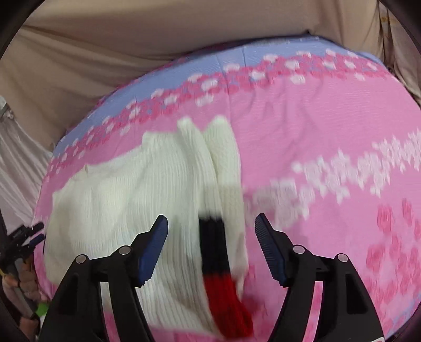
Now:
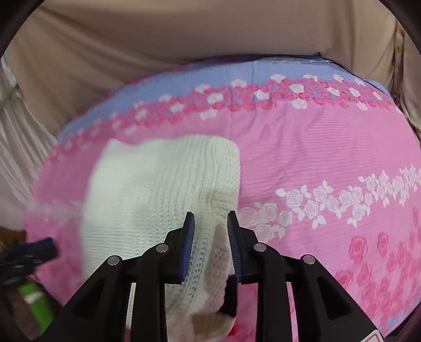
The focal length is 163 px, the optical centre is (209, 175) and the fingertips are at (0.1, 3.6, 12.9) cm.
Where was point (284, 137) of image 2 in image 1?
[289, 111]
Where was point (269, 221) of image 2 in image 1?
[290, 201]
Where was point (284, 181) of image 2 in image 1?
[298, 155]
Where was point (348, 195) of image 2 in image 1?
[366, 162]
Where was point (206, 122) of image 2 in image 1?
[203, 108]
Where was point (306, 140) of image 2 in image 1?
[312, 112]
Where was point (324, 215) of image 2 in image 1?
[347, 187]
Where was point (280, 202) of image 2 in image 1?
[299, 179]
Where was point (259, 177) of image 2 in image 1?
[270, 156]
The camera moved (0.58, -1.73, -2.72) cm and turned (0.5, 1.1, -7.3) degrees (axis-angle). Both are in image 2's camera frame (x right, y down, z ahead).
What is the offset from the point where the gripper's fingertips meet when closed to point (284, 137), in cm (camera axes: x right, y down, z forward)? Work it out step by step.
In image 1: (289, 111)
Lens distortion: too large to triangulate
Depth ≈ 25.2 cm
Right of the camera ≈ 12.7 cm
Down from the camera ≈ -6.5 cm
From the fingertips = (right, down, depth) − fingertips = (12.7, -6.5, 25.2) − (0.1, 3.6, 12.9) = (12.6, -10.1, 12.3) cm
Is that point where the fingertips would close? no
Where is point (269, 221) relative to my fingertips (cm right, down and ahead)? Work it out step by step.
In image 1: (290, 201)
Lens distortion: too large to triangulate
Depth ≈ 19.1 cm
Right of the camera ≈ 7.6 cm
Down from the camera ≈ 5.8 cm
From the fingertips = (right, down, depth) − fingertips = (7.6, 5.8, 19.1) − (0.1, 3.6, 12.9) = (7.5, 2.2, 6.2) cm
Is that point where the fingertips would close? no
